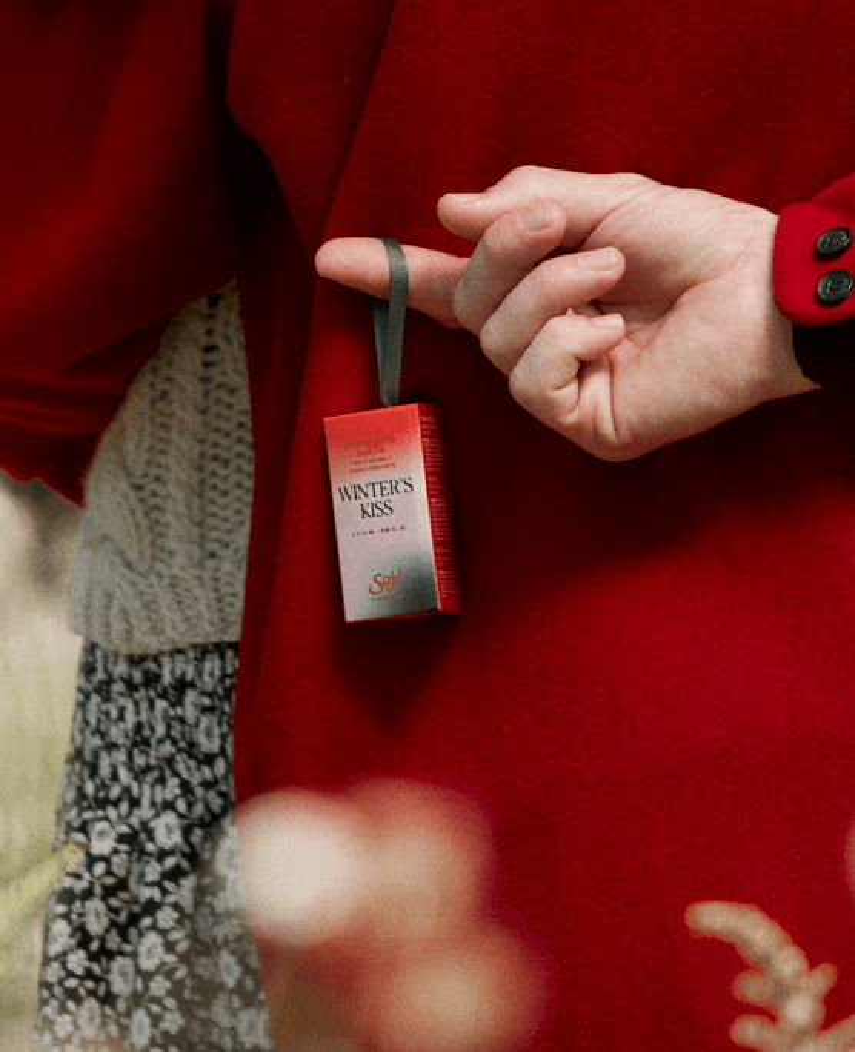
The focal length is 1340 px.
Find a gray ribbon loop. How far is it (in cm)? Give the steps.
Position in the image: (391, 325)
Edge pixels: (388, 405), (395, 242)
Size in pixels = sqrt((395 - 388)**2 + (405 - 242)**2) = 163 px
Physical size ~ 6.2 cm
Distance = focal length * physical size / size in pixels = 1340 * 6.2 / 163 = 51.0 cm
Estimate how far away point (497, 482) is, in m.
0.51
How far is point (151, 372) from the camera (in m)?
0.65
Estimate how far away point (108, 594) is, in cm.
64.8
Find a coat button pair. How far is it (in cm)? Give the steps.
Position in the image: (834, 279)
Edge pixels: (832, 305), (835, 226)
Size in pixels = sqrt((835 - 832)**2 + (305 - 226)**2) = 79 px
Physical size ~ 2.6 cm
Distance = focal length * physical size / size in pixels = 1340 * 2.6 / 79 = 44.1 cm
